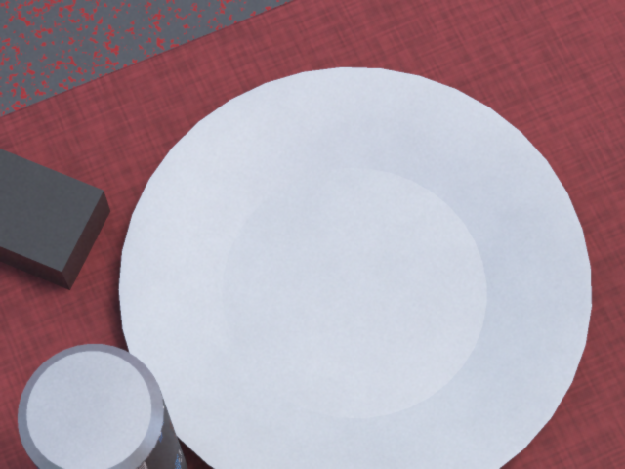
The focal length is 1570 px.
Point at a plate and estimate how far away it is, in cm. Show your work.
Pixel: (356, 278)
Edge pixels: (121, 268), (590, 268)
Size in pixels = 590 - 121 = 469 px
Physical size ≈ 21.1 cm
Distance from the camera = focal length * physical size / size in pixels = 1570 * 21.1 / 469 = 70.6 cm
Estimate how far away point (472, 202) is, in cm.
73.2
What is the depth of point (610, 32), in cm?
77.2
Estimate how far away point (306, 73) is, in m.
0.743
